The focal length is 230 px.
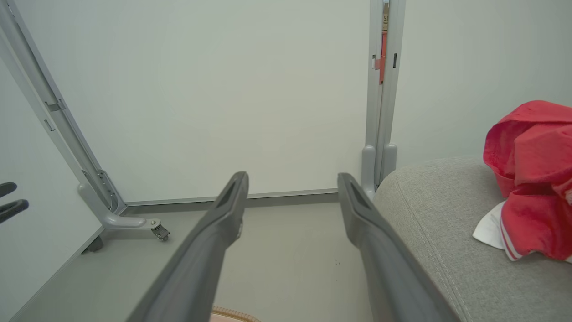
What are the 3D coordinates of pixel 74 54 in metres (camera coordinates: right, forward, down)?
(-0.611, 0.612, -0.309)

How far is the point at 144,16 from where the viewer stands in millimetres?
561

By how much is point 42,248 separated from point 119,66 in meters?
0.547

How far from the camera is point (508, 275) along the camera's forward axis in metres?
0.202

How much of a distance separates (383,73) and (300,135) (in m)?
0.288

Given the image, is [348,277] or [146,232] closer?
[348,277]

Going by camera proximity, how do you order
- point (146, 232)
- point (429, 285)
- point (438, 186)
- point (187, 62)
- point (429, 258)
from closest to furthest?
1. point (429, 285)
2. point (429, 258)
3. point (438, 186)
4. point (187, 62)
5. point (146, 232)

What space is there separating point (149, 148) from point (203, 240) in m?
0.811

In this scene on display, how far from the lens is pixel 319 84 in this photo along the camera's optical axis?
62.3 cm

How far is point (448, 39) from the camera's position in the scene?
546mm

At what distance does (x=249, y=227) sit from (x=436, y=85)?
2.354 ft

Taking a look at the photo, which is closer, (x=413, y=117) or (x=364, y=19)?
(x=364, y=19)

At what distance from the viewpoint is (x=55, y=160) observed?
619 mm

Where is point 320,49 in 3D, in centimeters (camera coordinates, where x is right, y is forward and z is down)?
(9.2, 58.3, -29.2)

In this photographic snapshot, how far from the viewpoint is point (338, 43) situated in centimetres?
57.3

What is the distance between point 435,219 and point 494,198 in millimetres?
79

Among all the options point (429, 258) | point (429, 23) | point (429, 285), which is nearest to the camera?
point (429, 285)

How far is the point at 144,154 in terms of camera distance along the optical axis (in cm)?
76.5

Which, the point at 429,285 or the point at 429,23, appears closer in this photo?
the point at 429,285

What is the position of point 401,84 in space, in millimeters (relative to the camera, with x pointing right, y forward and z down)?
(318, 608, -211)

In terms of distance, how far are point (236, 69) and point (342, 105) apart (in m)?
0.318

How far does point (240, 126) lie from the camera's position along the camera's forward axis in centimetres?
69.6

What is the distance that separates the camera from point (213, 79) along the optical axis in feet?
2.074
